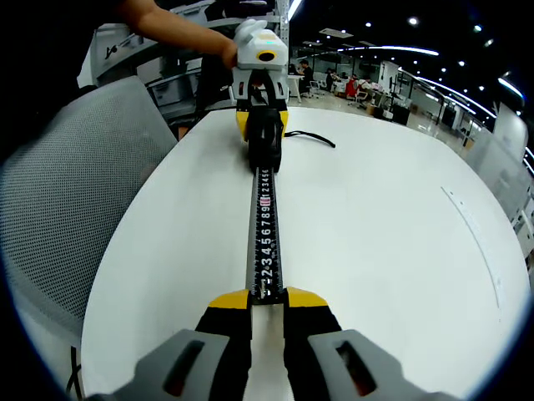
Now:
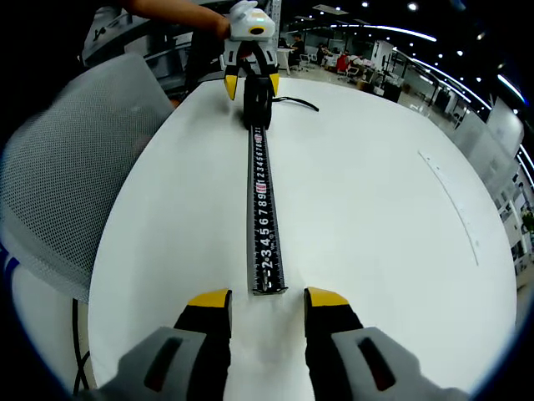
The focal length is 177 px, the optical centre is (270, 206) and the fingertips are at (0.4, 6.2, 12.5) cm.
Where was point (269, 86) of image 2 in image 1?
[277, 119]
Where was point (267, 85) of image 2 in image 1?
[275, 117]
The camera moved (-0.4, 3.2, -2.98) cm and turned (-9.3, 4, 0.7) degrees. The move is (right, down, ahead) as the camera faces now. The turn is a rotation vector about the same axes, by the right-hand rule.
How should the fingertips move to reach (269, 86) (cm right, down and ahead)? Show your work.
Match in image 1: (277, 119)
Lens distortion: too large to triangulate
Depth ≈ 22.7 cm
Right of the camera ≈ -0.2 cm
Down from the camera ≈ -18.4 cm
From the fingertips = (right, down, depth) - fingertips = (-0.2, -18.4, 22.7) - (0.4, 6.2, 12.5) = (-0.6, -24.6, 10.2) cm
Would closing now pinch that exact spot? no
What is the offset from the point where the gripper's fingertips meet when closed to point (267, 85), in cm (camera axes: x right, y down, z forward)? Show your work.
Match in image 1: (275, 117)
Lens distortion: too large to triangulate
Depth ≈ 22.5 cm
Right of the camera ≈ -0.5 cm
Down from the camera ≈ -18.4 cm
From the fingertips = (right, down, depth) - fingertips = (-0.5, -18.4, 22.5) - (0.4, 6.2, 12.5) = (-0.9, -24.6, 10.0) cm
Would closing now pinch that exact spot? no
